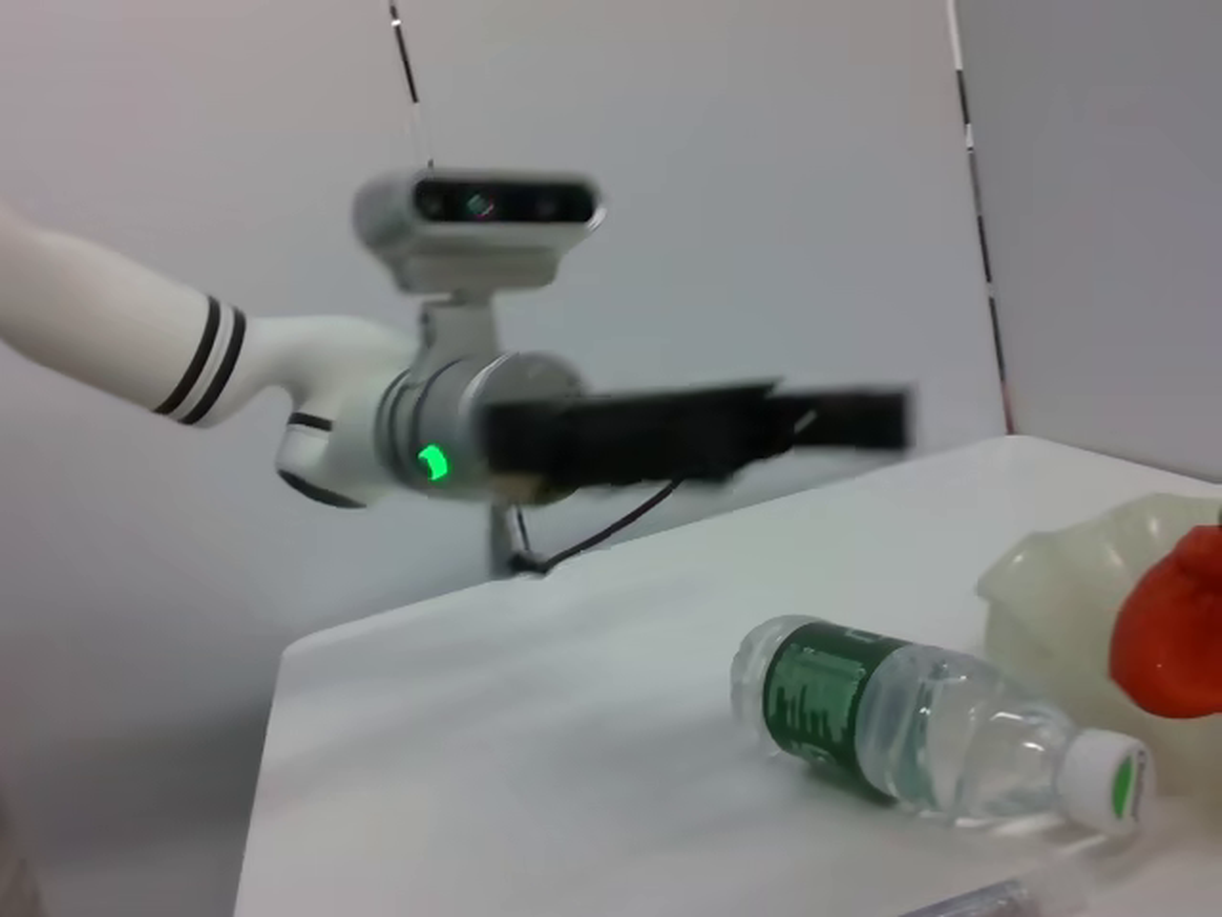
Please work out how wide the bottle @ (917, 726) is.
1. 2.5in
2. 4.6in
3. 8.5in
1
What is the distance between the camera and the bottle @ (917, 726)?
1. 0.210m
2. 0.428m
2
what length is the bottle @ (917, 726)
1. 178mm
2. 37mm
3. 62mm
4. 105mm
1
